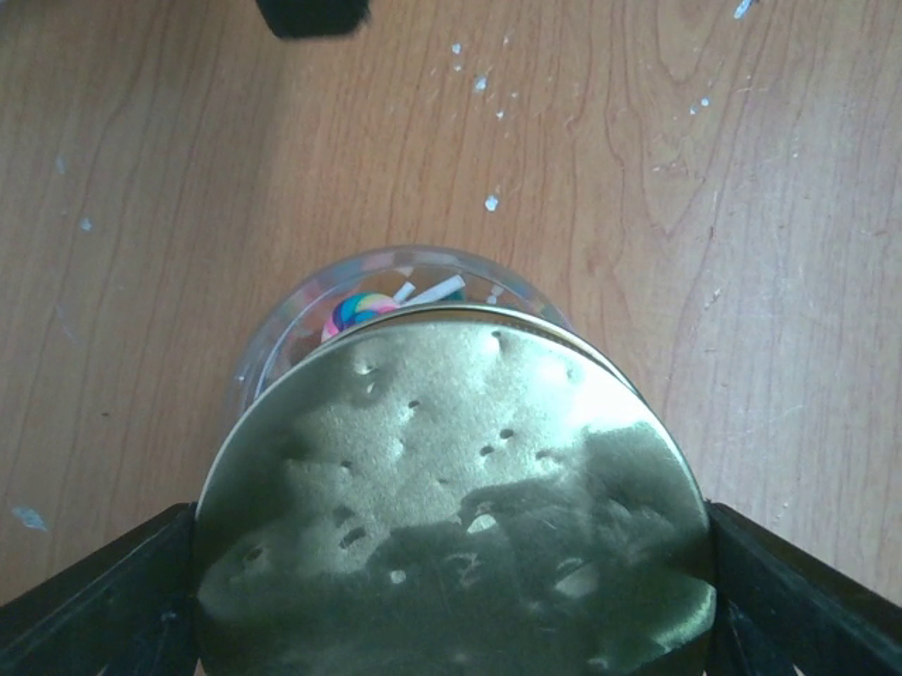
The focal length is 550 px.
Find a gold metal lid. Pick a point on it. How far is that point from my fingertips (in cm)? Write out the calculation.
Where the fingertips would meet: pixel (449, 539), depth ≈ 9.5 cm
Gold metal lid: pixel (453, 496), depth ≈ 8.3 cm
Ahead = object depth - fingertip depth = 8.3 - 9.5 = -1.2 cm
Right of the fingertips ≈ 0.0 cm
Down from the fingertips ≈ -1.1 cm
Straight-line distance = √(ahead² + right² + down²) = √((-1.2)² + 0.0² + (-1.1)²) = 1.6 cm
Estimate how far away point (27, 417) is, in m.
0.186
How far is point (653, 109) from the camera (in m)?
0.178
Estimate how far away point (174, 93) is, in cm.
19.2
